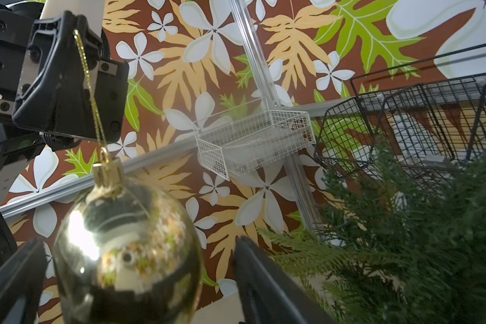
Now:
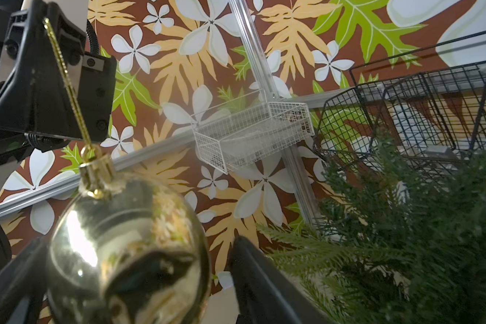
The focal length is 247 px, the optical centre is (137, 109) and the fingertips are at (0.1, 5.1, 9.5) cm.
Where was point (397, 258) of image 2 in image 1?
[394, 262]
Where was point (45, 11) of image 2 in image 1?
[75, 23]
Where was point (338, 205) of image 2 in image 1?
[338, 210]
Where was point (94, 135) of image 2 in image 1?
[108, 136]
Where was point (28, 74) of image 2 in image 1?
[55, 78]
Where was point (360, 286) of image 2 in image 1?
[360, 289]
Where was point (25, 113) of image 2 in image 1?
[47, 114]
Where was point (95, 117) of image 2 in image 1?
[110, 119]
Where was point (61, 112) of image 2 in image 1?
[80, 114]
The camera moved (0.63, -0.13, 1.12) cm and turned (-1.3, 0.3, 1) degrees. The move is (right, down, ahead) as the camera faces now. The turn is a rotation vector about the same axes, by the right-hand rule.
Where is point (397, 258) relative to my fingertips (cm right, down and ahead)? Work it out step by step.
In image 1: (394, 262)
Lens distortion: small
With the camera's turn undone = (394, 262) rotated by (1.3, -0.3, -1) degrees = (390, 249)
Shift in y = 249 - 258 = -9 px, too small to triangulate
Depth: about 18.8 cm
Right of the camera: about 19.8 cm
Down from the camera: about 10.6 cm
Offset = (right, down, depth) - fingertips = (19.8, 10.6, 18.8) - (0.1, 5.1, 9.5) = (19.7, 5.5, 9.3) cm
Would the fingertips close on that exact spot? no
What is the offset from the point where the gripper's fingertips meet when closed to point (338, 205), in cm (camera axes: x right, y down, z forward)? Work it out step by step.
In image 1: (338, 210)
Lens distortion: small
With the camera's turn undone = (338, 210) rotated by (1.3, -0.3, -1) degrees = (336, 200)
Shift in y = 200 - 205 = -5 px, too small to triangulate
Depth: about 24.4 cm
Right of the camera: about 19.9 cm
Down from the camera: about 8.8 cm
Offset = (right, down, depth) - fingertips = (19.9, 8.8, 24.4) - (0.1, 5.1, 9.5) = (19.8, 3.7, 14.9) cm
Would the fingertips close on that exact spot? no
